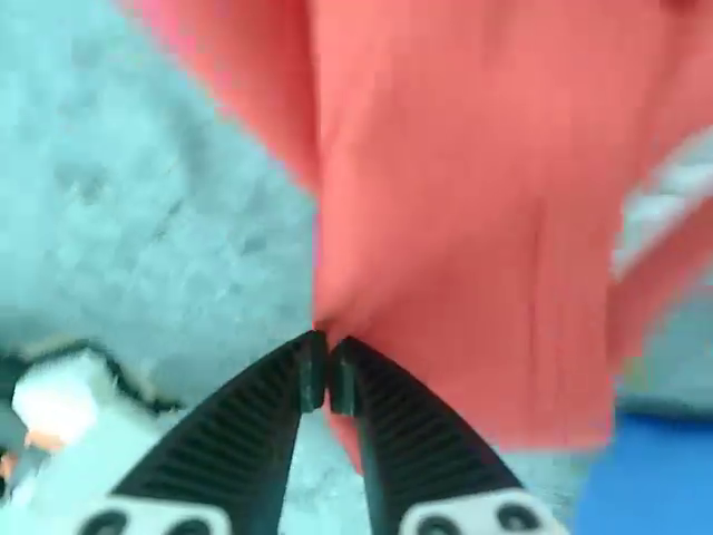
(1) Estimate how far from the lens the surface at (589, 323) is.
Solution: Looks like 14.5 cm.
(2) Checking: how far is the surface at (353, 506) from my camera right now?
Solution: Depth: 26.7 cm.
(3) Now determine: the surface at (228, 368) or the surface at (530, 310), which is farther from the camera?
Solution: The surface at (228, 368), I'd say.
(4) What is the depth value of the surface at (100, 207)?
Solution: 17.9 cm or so.
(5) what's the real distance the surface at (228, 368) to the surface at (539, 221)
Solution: Somewhere around 14.5 cm.
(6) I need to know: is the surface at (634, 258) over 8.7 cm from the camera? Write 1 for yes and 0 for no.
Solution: 1
